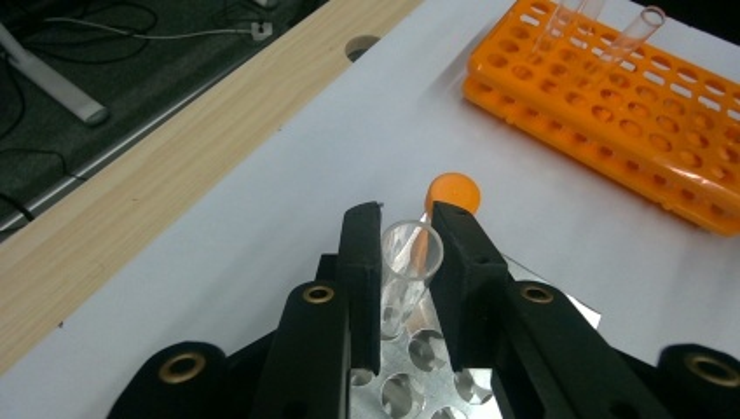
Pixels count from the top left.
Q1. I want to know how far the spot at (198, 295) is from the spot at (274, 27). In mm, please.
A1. ~1342 mm

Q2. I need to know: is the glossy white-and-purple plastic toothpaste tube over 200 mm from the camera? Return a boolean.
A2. The camera can't see the glossy white-and-purple plastic toothpaste tube from here.

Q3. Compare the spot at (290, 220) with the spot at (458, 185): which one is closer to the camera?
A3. The spot at (458, 185), it seems.

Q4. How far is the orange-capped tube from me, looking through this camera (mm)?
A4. It's 149 mm away.

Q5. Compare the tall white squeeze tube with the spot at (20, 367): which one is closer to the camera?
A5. There isn't a tall white squeeze tube in this view.

